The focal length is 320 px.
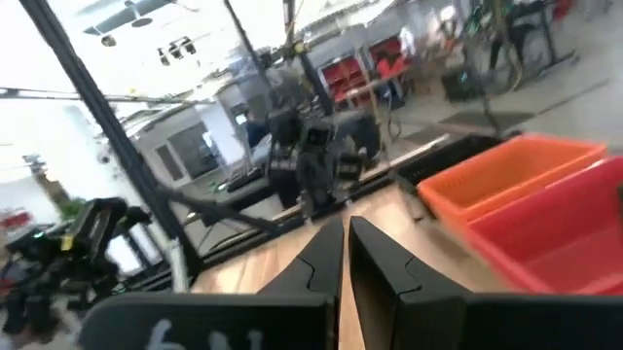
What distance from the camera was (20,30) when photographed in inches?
118.14

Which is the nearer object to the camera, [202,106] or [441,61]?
[202,106]

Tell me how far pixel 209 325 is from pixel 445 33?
4927 millimetres

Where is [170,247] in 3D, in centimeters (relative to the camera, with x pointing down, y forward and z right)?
(17.1, 77.2, -35.4)

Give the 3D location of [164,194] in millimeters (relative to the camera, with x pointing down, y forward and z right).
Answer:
(42, 771, -367)

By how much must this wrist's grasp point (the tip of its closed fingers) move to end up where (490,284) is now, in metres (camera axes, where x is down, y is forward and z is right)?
(0.099, 0.237, 0.183)

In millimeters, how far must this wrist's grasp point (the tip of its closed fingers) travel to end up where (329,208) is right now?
694

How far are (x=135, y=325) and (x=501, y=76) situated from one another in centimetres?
536.1

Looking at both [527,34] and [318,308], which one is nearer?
[318,308]

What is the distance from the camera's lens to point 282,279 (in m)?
0.062

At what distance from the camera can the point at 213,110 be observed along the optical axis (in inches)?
143.62

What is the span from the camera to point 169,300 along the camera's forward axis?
0.034 m

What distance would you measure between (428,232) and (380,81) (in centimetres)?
408.7

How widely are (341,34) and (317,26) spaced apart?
315 mm

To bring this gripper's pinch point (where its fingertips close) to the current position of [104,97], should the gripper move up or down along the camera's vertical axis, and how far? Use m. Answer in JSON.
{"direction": "up", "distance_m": 0.194}

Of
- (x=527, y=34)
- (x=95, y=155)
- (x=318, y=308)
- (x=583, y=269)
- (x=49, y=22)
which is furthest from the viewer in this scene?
(x=527, y=34)

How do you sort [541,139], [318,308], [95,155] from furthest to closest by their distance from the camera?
1. [95,155]
2. [541,139]
3. [318,308]

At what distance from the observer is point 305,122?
23.97 inches

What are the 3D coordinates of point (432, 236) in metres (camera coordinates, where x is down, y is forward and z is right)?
(0.090, 0.480, 0.179)

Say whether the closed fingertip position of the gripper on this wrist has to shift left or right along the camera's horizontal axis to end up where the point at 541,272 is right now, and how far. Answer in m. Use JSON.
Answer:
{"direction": "right", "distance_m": 0.214}

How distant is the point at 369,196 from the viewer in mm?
765

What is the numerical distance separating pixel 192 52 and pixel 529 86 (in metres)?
4.292

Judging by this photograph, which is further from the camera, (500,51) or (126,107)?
(500,51)

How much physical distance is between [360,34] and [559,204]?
4.237 m

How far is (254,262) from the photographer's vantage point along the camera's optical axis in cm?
73.7

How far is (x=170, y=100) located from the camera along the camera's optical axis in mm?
3595

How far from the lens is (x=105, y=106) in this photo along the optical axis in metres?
0.683
